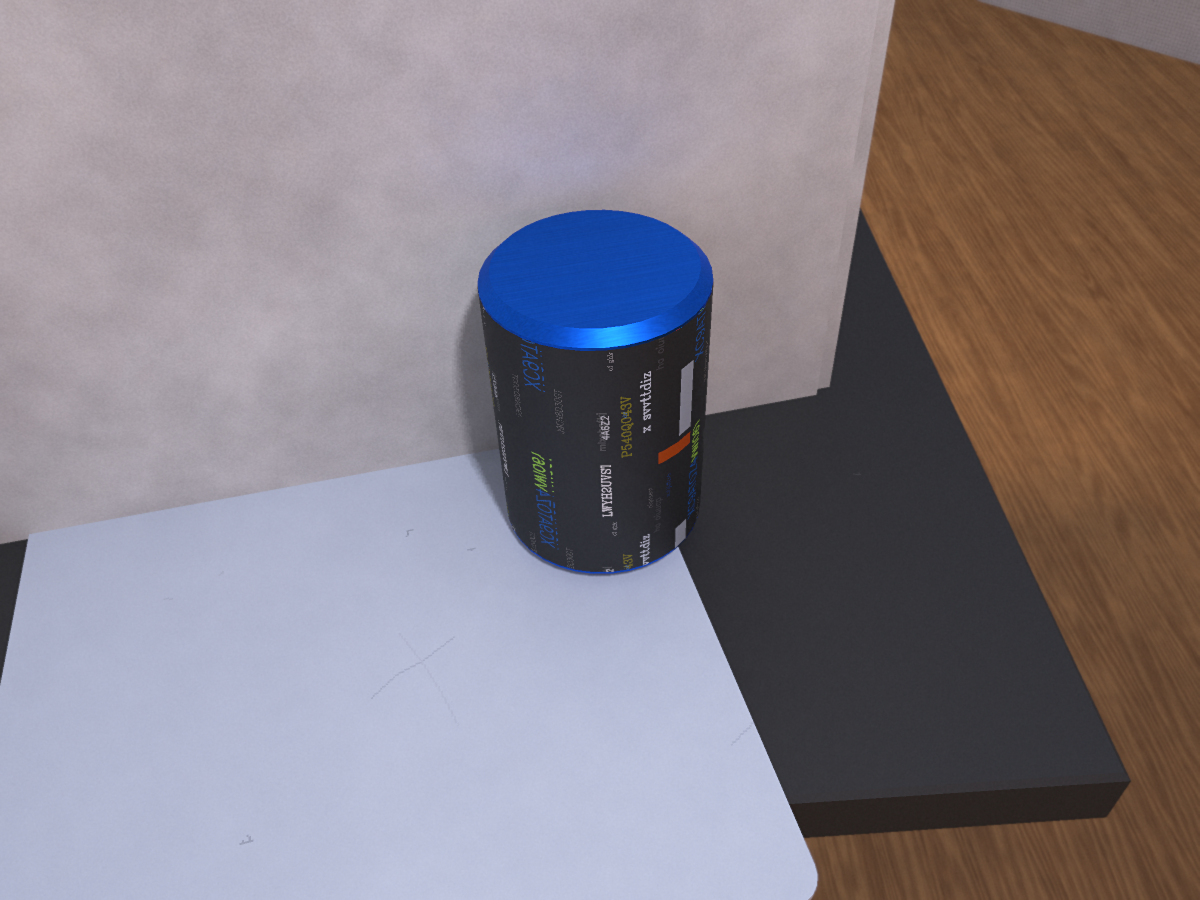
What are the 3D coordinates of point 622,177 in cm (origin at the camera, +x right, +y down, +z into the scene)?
(0.8, -9.3, 34.4)

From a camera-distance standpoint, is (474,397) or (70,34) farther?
(474,397)

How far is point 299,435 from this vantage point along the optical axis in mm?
386

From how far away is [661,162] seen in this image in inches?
13.52

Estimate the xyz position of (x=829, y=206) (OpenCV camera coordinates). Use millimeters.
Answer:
(85, -90, 372)

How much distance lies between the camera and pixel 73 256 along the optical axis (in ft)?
1.041

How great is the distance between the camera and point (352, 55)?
0.971 ft

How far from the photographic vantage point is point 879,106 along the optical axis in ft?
8.239

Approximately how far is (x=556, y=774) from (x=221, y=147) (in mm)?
216

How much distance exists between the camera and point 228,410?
371 mm

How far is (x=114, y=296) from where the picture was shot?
0.330 meters

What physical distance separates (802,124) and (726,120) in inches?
1.11

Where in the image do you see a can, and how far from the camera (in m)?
[599,385], 0.300 m

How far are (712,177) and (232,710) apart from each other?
0.242 m

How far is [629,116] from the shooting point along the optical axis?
329mm

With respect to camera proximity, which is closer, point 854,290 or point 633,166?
point 633,166

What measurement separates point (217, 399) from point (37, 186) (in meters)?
0.094
